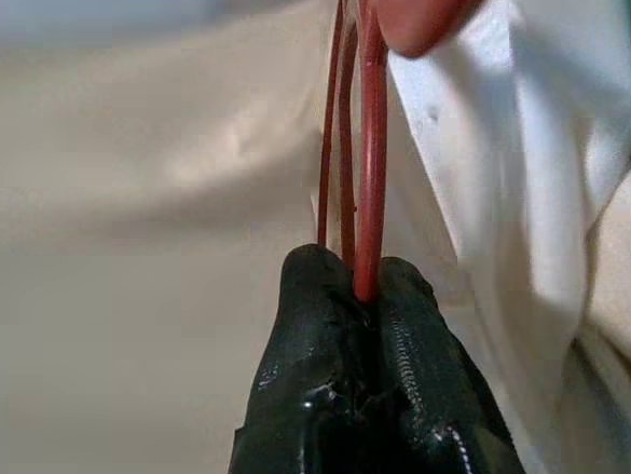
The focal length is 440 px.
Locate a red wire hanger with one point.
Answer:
(365, 141)

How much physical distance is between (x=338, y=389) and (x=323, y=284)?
21mm

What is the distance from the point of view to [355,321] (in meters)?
0.070

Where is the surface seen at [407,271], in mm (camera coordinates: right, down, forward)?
(15, 6, 71)

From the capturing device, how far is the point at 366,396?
60 mm

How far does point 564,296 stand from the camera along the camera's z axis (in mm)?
114

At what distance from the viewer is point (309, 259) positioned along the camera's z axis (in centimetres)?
7.2

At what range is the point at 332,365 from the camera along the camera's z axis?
6.1 cm

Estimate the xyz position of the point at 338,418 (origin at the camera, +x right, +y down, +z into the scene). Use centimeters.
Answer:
(0.3, 2.3, 5.6)

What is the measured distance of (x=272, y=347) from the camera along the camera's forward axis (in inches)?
2.60

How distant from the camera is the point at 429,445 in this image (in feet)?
0.182

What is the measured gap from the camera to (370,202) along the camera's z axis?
0.204 ft

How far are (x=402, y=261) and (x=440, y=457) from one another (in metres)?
0.032
